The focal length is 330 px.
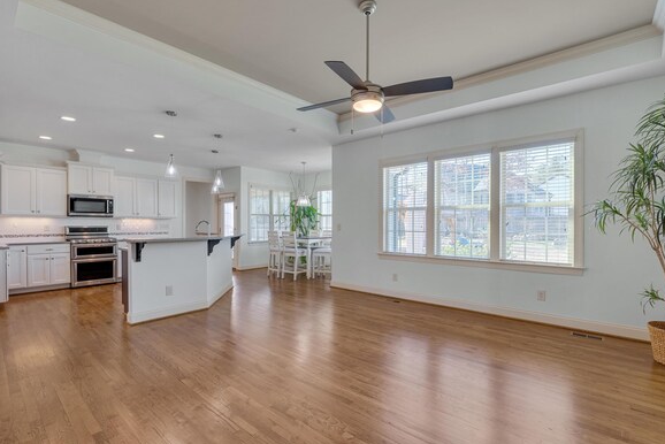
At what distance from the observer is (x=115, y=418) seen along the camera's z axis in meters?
2.02

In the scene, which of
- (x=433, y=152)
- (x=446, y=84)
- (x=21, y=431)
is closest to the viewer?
(x=21, y=431)

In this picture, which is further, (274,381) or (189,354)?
(189,354)

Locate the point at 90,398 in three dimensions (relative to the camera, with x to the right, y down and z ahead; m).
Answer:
(-1.70, 1.24, 2.23)

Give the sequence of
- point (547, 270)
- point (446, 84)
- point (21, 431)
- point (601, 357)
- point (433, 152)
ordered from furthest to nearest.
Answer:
point (433, 152) → point (547, 270) → point (601, 357) → point (446, 84) → point (21, 431)

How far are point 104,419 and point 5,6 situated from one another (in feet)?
9.54

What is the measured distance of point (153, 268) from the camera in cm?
401

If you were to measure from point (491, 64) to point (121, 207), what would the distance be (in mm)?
7149

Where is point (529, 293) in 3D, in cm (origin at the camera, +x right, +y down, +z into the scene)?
(246, 90, 416)

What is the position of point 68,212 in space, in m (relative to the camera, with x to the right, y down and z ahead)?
(-4.97, -0.18, 5.99)

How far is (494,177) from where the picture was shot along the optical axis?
4.45 metres

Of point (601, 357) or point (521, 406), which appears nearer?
point (521, 406)

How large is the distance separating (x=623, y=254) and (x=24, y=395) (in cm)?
556

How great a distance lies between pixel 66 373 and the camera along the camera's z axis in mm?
2587

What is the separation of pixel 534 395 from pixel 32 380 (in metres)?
3.80

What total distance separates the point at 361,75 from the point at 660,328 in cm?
388

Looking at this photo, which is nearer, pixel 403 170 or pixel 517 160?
pixel 517 160

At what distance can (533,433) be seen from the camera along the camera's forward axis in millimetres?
1964

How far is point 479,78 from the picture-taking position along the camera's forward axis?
159 inches

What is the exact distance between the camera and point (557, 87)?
371 centimetres

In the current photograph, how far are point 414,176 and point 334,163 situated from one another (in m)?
1.65

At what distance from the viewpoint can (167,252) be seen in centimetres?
414

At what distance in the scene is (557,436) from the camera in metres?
1.94
